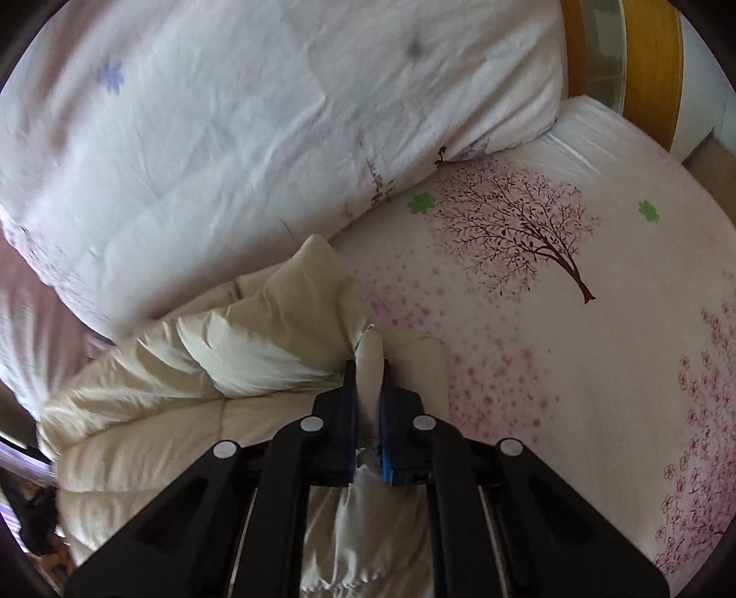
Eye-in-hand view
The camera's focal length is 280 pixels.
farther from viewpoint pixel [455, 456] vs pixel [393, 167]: pixel [393, 167]
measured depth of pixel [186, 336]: 12 centimetres
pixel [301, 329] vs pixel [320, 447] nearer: pixel [320, 447]
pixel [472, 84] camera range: 12 centimetres
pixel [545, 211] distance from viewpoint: 16 centimetres
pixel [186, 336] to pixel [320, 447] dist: 9 centimetres
